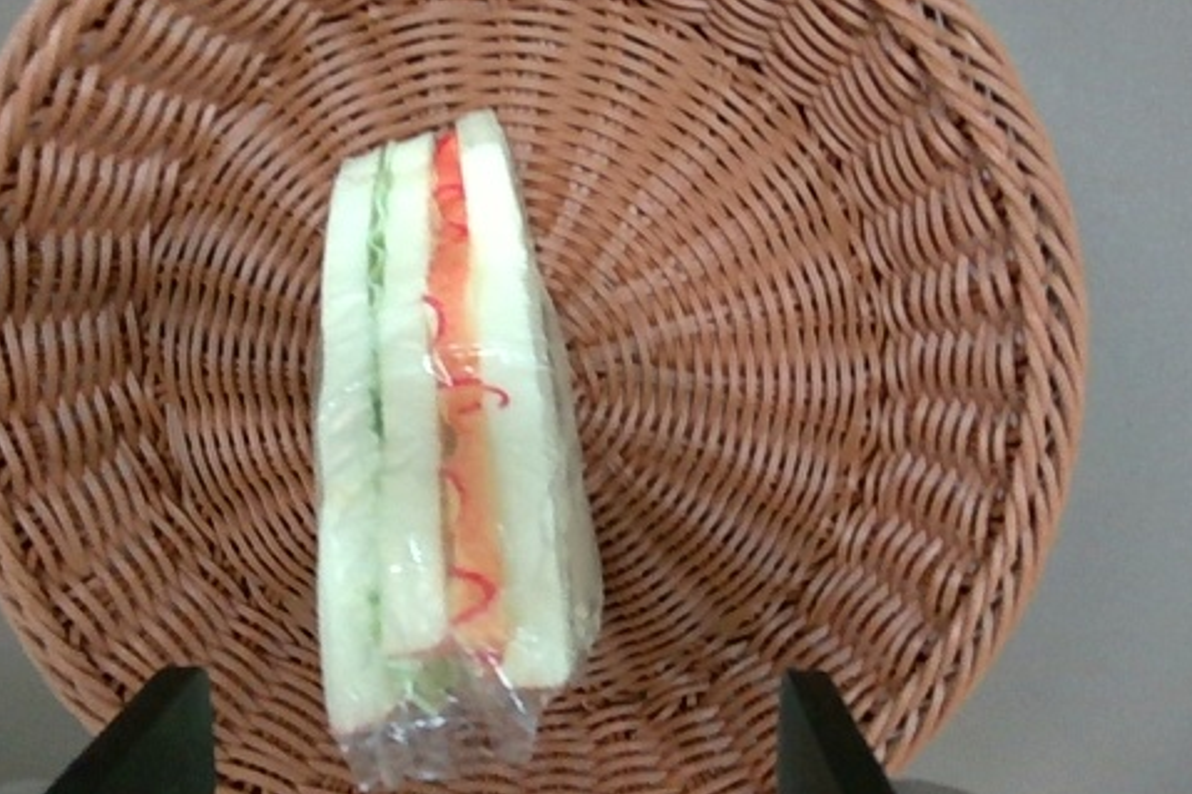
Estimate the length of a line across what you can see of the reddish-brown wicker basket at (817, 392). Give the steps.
Real size: about 29.1 cm
Opposite edges: (6, 612), (1009, 65)
Size in pixels = sqrt((1009 - 6)^2 + (612 - 65)^2) = 1142 px
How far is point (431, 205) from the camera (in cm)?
23.8
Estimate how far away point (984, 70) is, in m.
0.22
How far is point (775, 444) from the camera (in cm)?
28.2
